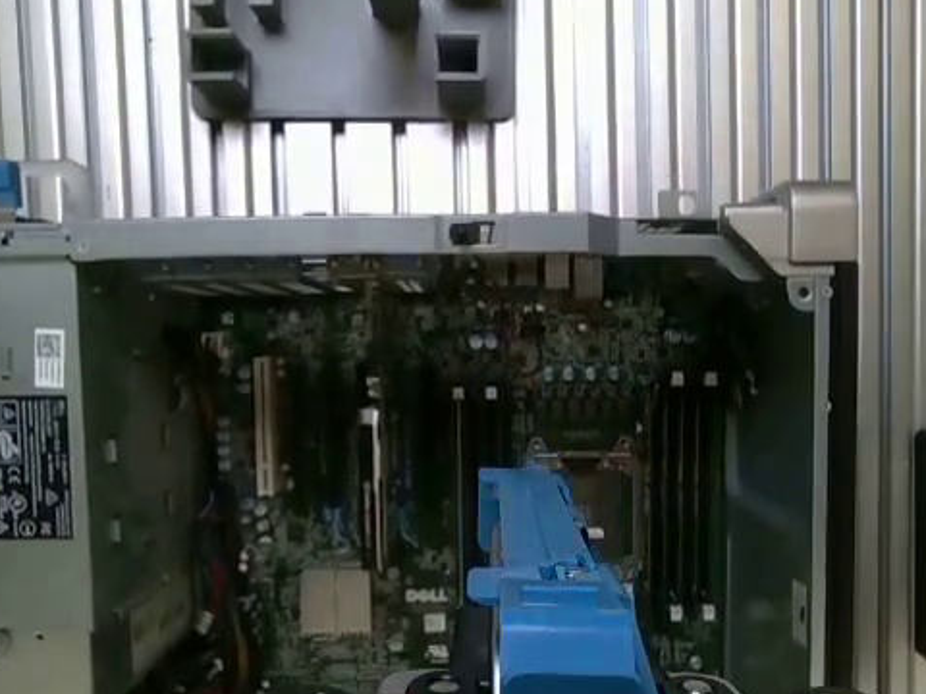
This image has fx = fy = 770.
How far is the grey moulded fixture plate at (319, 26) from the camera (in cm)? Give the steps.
Actual size ≈ 20.6 cm
Edges: (190, 26), (514, 26)
Size in the image = 514 − 190 = 324 px
Distance = focal length × actual size / size in the image = 770 × 20.6 / 324 = 49.0 cm
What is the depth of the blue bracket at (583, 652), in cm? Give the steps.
Actual size ≈ 2.3 cm
Edges: (499, 667), (642, 642)
Size in the image = √((642 − 499)² + (667 − 642)²) = 145 px
Distance = focal length × actual size / size in the image = 770 × 2.3 / 145 = 12.2 cm
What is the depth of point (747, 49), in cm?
49.9
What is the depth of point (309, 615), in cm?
48.5
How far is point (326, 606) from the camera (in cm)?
48.5
